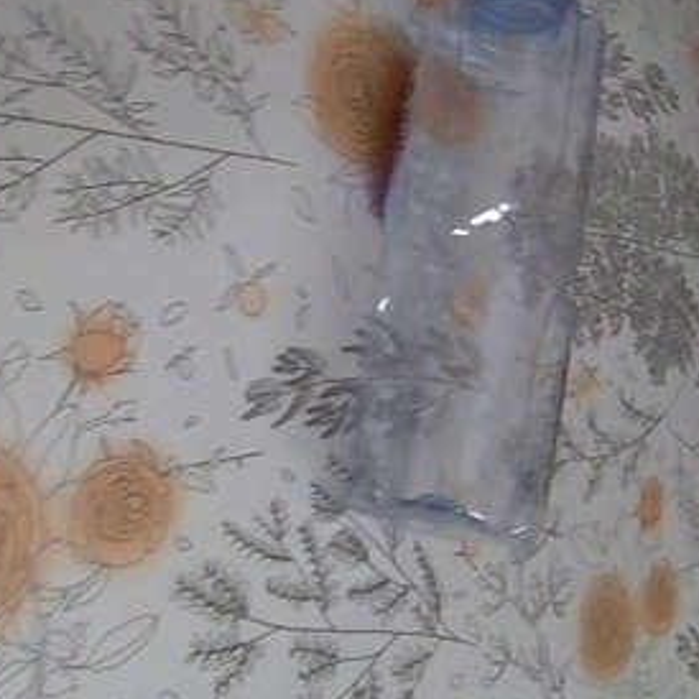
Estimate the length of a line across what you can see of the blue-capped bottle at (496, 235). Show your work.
Physical span ≈ 5.5 cm
Edges: (386, 219), (580, 248)
Span in pixels = √((580 - 386)² + (248 - 219)²) = 196 px
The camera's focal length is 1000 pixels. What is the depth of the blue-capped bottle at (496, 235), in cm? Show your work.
Depth = focal length × physical span / span in pixels = 1000 × 5.5 / 196 = 28.1 cm
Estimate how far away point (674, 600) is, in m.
0.402
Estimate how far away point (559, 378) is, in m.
0.264
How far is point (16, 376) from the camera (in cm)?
21.9
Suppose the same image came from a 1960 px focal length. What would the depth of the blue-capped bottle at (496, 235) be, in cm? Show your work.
Depth = focal length × physical span / span in pixels = 1960 × 5.5 / 196 = 55.0 cm
